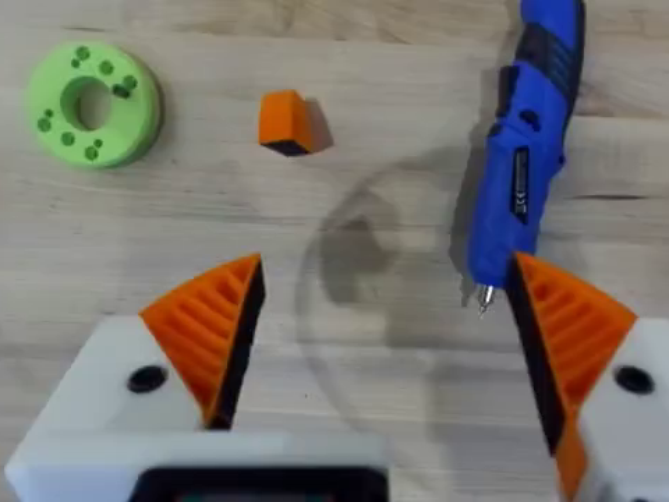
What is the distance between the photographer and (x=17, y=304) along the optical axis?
415 millimetres

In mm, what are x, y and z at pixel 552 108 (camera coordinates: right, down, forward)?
(144, -94, 324)

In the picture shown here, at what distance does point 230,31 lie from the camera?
37.9cm

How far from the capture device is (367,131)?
14.79 inches

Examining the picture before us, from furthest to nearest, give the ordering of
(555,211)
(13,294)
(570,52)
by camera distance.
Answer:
(13,294) → (555,211) → (570,52)

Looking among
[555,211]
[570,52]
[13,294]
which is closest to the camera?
[570,52]

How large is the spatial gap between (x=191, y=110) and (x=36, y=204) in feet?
0.453

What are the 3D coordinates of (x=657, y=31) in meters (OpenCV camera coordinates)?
(0.233, -0.159, 0.349)

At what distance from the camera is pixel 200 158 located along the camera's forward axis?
0.390 m

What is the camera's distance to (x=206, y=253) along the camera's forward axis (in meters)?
0.396

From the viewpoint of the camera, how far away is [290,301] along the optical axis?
39.4 cm

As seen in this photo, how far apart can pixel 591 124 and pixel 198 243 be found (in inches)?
12.03

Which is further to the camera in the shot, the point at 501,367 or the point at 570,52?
the point at 501,367

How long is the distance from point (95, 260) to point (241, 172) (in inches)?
5.17

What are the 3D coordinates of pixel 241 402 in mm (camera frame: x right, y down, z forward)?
(-71, 117, 405)

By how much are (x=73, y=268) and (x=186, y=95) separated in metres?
0.158

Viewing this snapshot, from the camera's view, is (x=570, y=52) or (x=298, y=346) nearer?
(x=570, y=52)

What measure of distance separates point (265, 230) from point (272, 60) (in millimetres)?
125

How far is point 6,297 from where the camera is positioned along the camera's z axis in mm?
416

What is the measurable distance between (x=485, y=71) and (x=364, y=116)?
0.309 ft

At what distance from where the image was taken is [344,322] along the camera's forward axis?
39.1 centimetres

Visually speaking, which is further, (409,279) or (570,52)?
(409,279)

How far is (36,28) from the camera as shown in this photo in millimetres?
393
